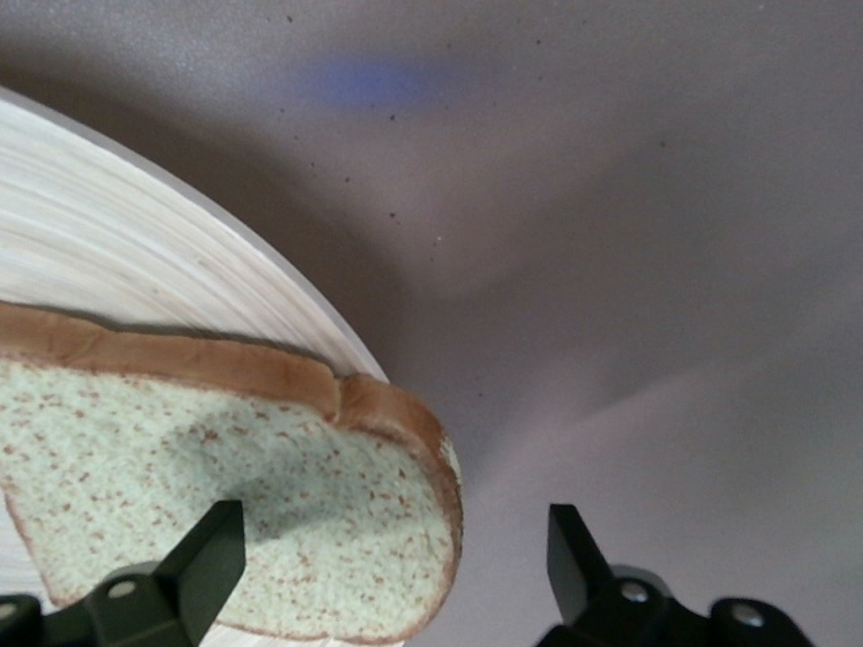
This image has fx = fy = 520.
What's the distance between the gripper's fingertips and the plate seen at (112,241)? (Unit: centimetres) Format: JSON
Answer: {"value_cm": 11.2}
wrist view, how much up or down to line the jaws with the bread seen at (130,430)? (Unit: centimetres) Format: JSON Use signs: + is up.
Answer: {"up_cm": 3.4}
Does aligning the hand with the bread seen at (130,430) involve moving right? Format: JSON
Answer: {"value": false}
